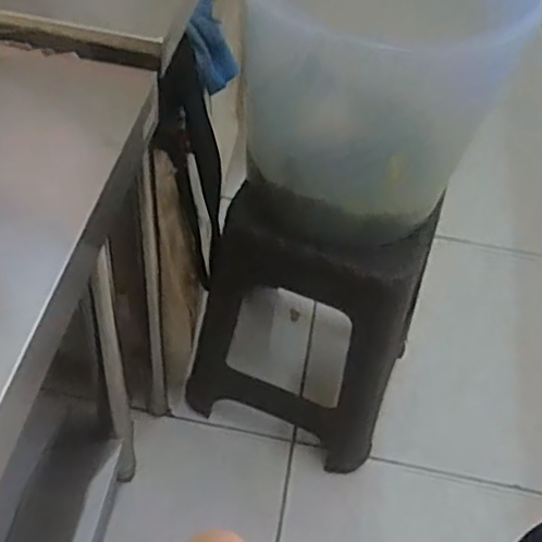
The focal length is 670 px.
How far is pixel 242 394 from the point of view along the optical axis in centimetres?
118.2

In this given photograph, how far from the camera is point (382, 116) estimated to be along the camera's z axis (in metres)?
0.824

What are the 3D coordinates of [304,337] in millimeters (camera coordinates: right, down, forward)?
(71, 145, 1460)

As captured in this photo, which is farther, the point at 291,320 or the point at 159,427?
the point at 291,320

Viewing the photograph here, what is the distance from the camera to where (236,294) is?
103.2cm

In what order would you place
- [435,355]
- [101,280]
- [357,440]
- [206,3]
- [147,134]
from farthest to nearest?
[435,355] > [357,440] > [206,3] > [101,280] > [147,134]

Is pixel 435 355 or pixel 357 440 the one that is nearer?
pixel 357 440

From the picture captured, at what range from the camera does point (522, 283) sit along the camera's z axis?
1.536 meters

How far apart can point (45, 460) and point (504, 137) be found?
1389 millimetres

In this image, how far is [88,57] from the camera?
625mm

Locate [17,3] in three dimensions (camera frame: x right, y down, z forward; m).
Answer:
(-0.270, -0.284, 0.715)

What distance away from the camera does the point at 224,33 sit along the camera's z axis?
106.7cm

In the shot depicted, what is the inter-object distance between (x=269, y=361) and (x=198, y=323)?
37.4cm

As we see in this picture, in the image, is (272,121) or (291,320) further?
(291,320)

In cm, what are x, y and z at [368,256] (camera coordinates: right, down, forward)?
(13.0, -1.9, 90.6)

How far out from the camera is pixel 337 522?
1.191 m

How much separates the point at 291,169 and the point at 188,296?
0.318 m

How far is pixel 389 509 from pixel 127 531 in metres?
0.457

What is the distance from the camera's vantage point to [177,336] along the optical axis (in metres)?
1.109

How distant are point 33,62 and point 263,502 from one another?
864 millimetres

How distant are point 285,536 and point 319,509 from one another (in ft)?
0.248

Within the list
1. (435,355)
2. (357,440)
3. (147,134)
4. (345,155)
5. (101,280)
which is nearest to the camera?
(147,134)

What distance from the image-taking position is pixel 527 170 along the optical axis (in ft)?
5.873
